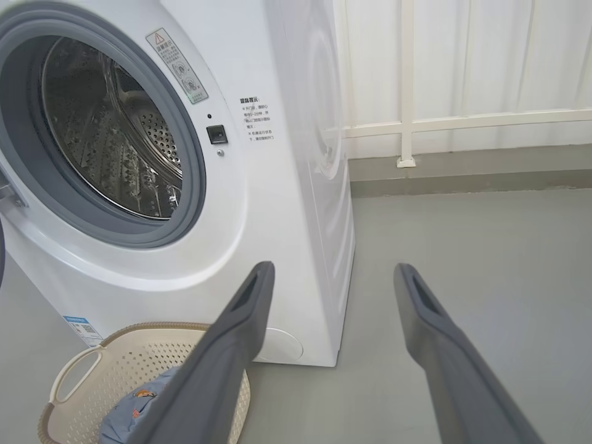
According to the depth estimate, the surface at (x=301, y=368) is 597 mm from the camera.
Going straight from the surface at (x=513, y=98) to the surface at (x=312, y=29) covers 919 mm.
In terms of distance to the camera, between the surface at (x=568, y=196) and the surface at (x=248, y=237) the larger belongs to the surface at (x=568, y=196).
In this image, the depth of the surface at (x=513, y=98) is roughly 956 mm.
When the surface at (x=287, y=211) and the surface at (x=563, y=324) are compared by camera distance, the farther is the surface at (x=563, y=324).
